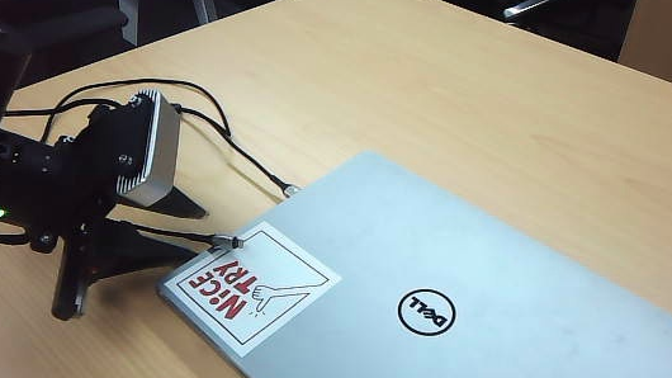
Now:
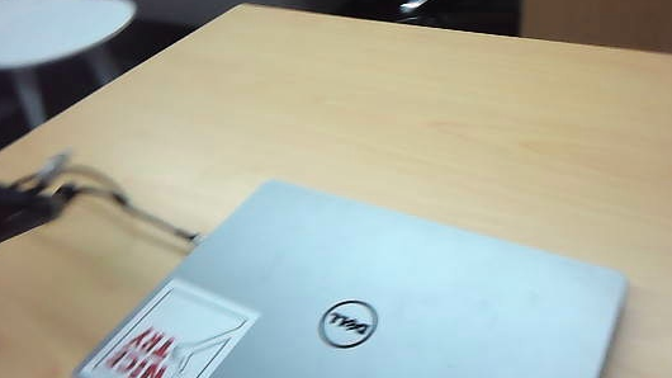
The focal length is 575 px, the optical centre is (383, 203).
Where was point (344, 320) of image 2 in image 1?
[422, 307]
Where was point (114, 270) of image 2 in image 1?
[205, 198]
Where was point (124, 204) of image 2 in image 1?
[225, 137]
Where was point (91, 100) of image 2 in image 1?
[206, 29]
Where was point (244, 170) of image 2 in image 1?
[342, 134]
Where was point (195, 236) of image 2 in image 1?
[288, 186]
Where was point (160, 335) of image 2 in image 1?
[244, 271]
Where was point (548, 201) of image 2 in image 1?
[644, 245]
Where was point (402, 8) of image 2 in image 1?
[506, 11]
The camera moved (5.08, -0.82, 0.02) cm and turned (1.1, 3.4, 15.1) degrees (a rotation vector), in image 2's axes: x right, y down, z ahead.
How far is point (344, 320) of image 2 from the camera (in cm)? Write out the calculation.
Match in image 1: (422, 307)
Lens distortion: small
Corrected for the turn = (422, 307) rotated by (-1.1, -3.4, -15.1) degrees = (415, 309)
Parallax in x = 415 - 344 = 71 px
Pixels from centre = 415 - 383 = 32 px
Depth = (focal length · move right - pixels from centre · move ahead) / parallax = (575 · 5.08 - 32 · 0.02) / 71 = (2921 - 0.64) / 71 = 2920.36 / 71 = 41.1 cm
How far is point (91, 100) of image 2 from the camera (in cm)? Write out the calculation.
Match in image 1: (206, 29)
Lens distortion: small
Corrected for the turn = (206, 29) rotated by (-1.1, -3.4, -15.1) degrees = (130, 95)
Parallax in x = 130 - 91 = 39 px
Pixels from centre = 130 - 383 = -253 px
Depth = (focal length · move right - pixels from centre · move ahead) / parallax = (575 · 5.08 - (-253) · 0.02) / 39 = (2921 - (-5.06)) / 39 = 2926.06 / 39 = 75.0 cm
